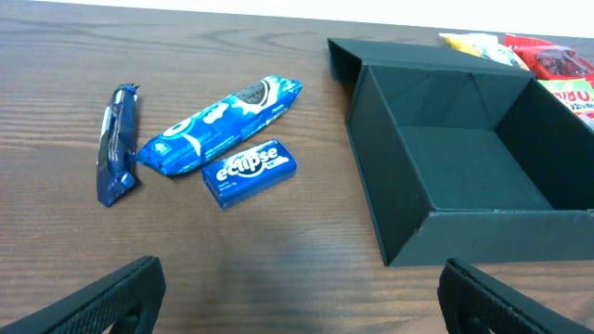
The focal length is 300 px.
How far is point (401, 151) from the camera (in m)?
0.226
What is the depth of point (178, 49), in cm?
43.2
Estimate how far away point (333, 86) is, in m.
0.414
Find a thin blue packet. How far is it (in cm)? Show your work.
Pixel: (224, 124)
Edge pixels: (210, 106), (232, 146)
Apparent size = √((232 − 210)² + (146 − 106)²) = 46 px
Real size ≈ 4.2 cm
Depth = focal length × real size ÷ apparent size = 300 × 4.2 ÷ 46 = 27.4 cm
